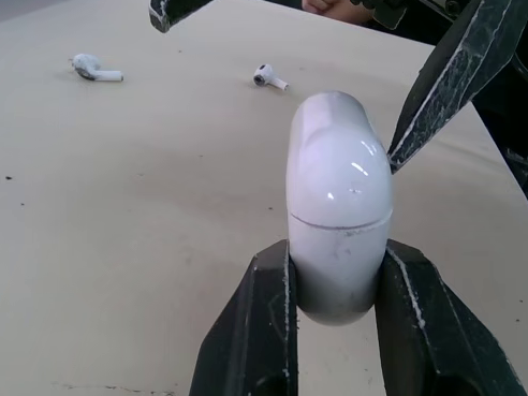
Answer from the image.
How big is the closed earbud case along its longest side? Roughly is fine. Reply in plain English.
Probably 50mm.

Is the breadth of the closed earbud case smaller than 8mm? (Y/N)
N

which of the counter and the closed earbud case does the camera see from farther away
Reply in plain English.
Probably the counter.

